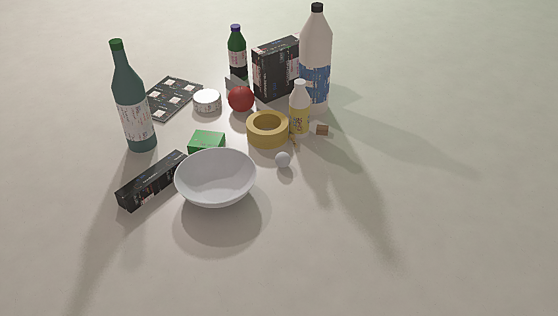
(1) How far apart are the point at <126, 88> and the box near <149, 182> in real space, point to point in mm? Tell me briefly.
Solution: Looks like 231 mm.
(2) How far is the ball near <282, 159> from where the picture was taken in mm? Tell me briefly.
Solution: Around 1125 mm.
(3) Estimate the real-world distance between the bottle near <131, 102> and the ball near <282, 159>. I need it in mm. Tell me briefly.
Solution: Straight line: 390 mm.
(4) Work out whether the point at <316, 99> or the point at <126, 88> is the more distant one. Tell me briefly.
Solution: It's the point at <316, 99>.
